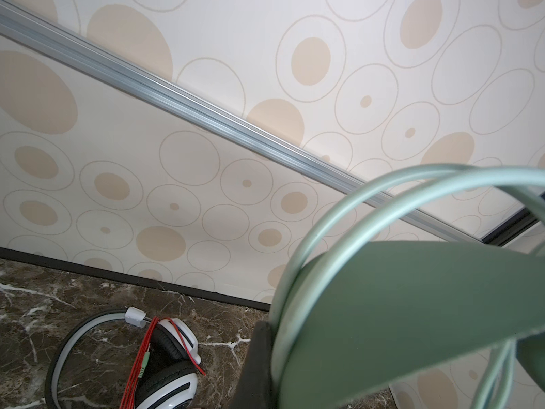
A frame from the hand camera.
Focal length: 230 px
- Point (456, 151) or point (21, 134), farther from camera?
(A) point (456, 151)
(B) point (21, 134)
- (A)
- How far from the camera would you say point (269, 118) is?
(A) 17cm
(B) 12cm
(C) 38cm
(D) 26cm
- (C)
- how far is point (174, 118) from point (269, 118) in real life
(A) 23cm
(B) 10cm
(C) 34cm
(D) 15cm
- (D)
